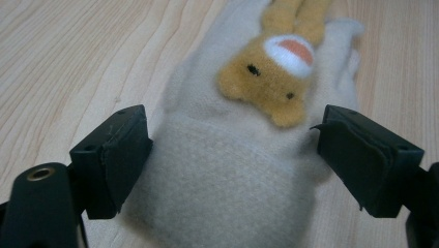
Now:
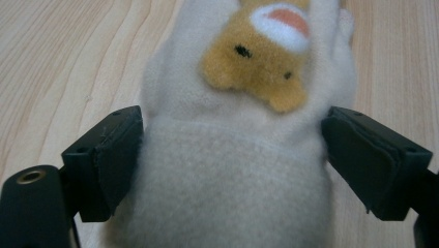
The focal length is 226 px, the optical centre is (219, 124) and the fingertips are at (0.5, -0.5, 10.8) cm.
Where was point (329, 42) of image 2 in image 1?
[336, 74]
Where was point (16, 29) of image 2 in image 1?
[57, 29]
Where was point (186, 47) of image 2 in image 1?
[209, 59]
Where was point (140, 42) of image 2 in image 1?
[168, 54]
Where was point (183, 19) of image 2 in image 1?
[212, 36]
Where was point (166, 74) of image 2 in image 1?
[188, 79]
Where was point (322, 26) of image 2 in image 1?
[331, 59]
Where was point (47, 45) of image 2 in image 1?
[84, 47]
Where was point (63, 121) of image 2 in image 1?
[93, 117]
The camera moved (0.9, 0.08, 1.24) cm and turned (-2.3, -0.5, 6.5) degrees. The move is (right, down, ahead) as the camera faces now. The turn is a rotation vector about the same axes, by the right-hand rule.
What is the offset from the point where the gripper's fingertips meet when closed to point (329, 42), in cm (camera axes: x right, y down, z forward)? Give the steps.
Same point in image 1: (336, 74)
Lens distortion: small
Without the rotation = (336, 74) rotated by (2.3, 0.5, -6.5) degrees = (333, 51)
Disparity in y = 51 − 42 = 9 px, too small to triangulate
Depth ≈ 11.1 cm
Right of the camera = (x − centre x) × depth ÷ focal length = (329 − 219) × 11.1 ÷ 226 = 5.4 cm
Down from the camera = (y − centre y) × depth ÷ focal length = (42 − 124) × 11.1 ÷ 226 = -4.0 cm
Offset = (right, down, depth) − fingertips = (5.4, -4.0, 11.1) − (0.5, -0.5, 10.8) = (4.9, -3.5, 0.3) cm
If I closed now, would that point be between the fingertips? no
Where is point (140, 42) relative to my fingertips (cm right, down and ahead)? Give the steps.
Same point in image 1: (168, 54)
Lens distortion: small
Without the rotation = (168, 54) rotated by (2.3, 0.5, -6.5) degrees = (161, 50)
Disparity in x = 161 − 140 = 21 px
Pixels from centre = 161 − 219 = -58 px
Depth = (focal length × move right − pixels from centre × move ahead) ÷ disparity = (226 × 0.9 − (-58) × 1.24) ÷ 21 = (203.4 − (-71.92)) ÷ 21 = 275.32 ÷ 21 = 13.1 cm
Right of the camera = (x − centre x) × depth ÷ focal length = (140 − 219) × 13.1 ÷ 226 = -4.6 cm
Down from the camera = (y − centre y) × depth ÷ focal length = (42 − 124) × 13.1 ÷ 226 = -4.8 cm
Offset = (right, down, depth) − fingertips = (-4.6, -4.8, 13.1) − (0.5, -0.5, 10.8) = (-5.1, -4.3, 2.3) cm
If I closed now, would that point be between the fingertips? no
